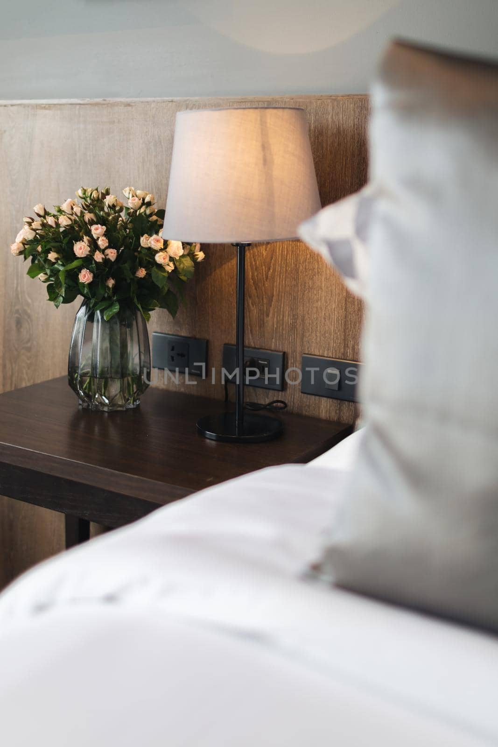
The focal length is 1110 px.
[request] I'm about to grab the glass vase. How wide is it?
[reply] 0.5 ft
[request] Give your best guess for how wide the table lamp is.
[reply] 0.8 ft
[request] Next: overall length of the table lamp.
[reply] 1.7 ft
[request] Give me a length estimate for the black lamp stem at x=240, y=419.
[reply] 1.1 ft
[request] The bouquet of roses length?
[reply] 1.0 ft
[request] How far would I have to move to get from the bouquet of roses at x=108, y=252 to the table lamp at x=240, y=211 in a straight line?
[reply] 0.9 ft
